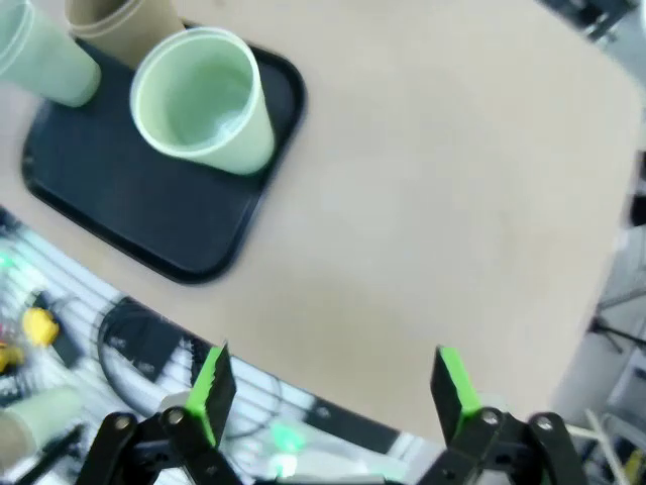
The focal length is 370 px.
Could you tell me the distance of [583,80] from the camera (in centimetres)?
37.2

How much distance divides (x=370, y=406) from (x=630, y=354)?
1815 millimetres

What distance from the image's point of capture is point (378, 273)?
379 millimetres

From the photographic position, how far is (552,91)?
371 millimetres

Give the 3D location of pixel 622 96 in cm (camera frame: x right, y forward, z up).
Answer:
(43.6, 37.4, 22.8)

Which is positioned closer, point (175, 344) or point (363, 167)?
point (363, 167)

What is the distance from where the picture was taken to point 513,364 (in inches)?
15.29

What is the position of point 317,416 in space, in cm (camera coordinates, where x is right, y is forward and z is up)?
(-1.4, 54.1, -26.2)

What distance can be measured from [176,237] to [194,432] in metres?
0.32

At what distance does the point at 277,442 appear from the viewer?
536mm

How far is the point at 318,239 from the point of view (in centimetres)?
37.5

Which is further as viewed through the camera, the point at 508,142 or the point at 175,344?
the point at 175,344

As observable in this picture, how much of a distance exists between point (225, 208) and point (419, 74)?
25.8 cm

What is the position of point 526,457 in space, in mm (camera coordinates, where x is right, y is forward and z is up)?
(55, 79, -57)

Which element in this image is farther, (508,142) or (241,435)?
(241,435)

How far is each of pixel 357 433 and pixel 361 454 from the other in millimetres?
43

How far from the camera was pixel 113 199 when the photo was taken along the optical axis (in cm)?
36.5

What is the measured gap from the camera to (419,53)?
364mm

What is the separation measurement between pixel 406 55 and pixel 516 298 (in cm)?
30.5

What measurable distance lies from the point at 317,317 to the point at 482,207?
217mm

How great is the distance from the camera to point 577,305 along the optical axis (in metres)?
0.39
